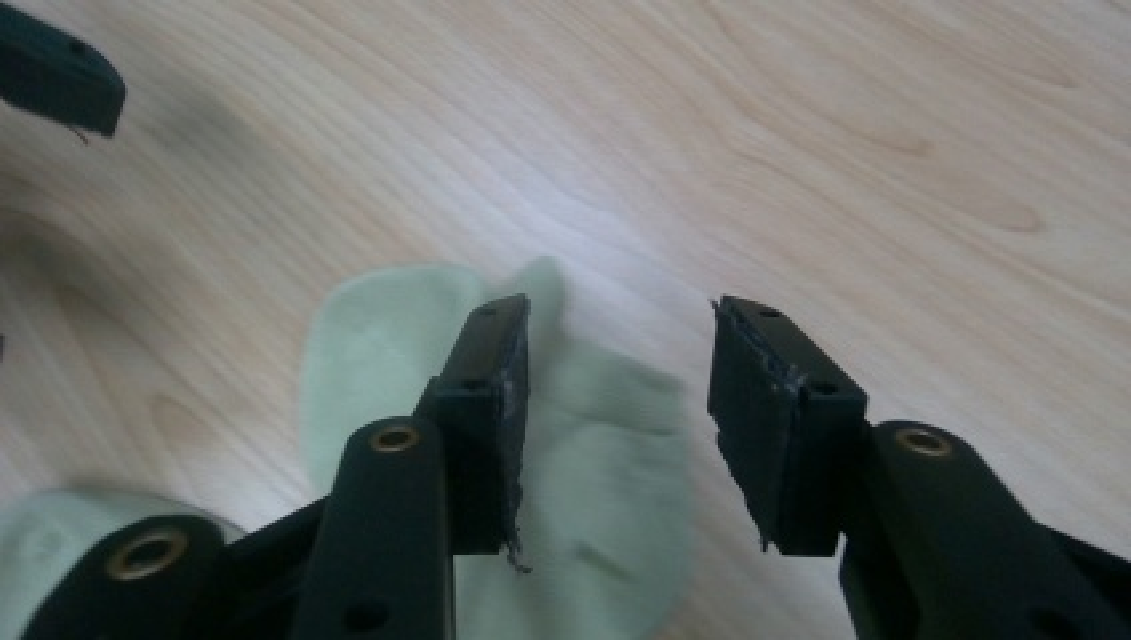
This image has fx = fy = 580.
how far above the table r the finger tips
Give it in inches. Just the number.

2.0

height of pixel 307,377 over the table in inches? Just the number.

0.0

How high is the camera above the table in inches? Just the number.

6.3

